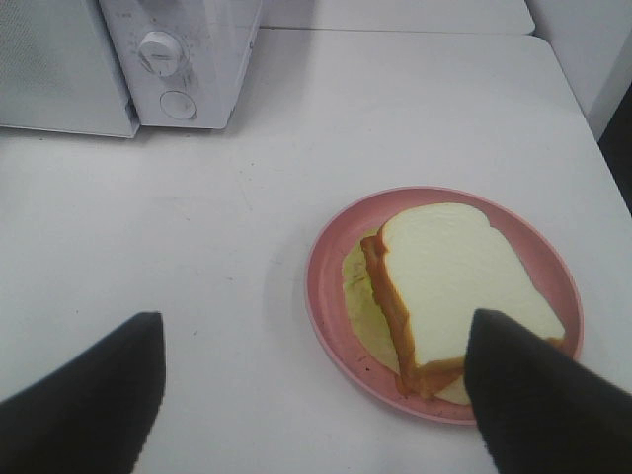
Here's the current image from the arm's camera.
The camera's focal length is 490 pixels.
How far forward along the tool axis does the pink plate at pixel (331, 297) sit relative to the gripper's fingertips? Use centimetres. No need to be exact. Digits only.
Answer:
25
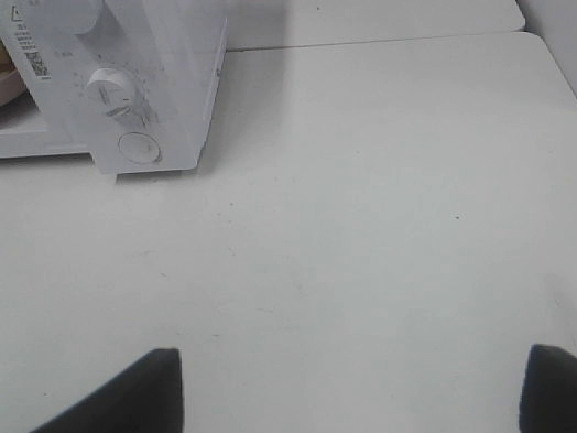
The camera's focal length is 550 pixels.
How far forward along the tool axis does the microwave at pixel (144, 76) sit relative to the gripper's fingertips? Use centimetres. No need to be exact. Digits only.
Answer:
37
